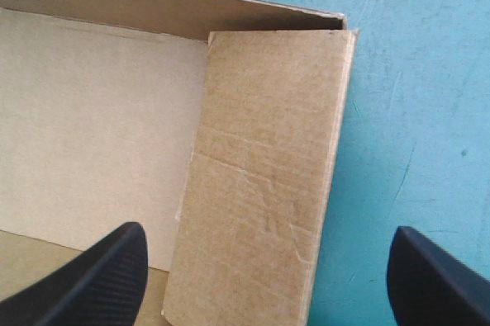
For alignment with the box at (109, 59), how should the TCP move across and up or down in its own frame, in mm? 120 mm to the left and 24 mm up.
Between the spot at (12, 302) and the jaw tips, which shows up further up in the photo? The jaw tips.
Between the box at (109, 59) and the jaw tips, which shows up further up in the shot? The box at (109, 59).
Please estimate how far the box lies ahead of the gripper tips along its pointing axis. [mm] 214 mm.
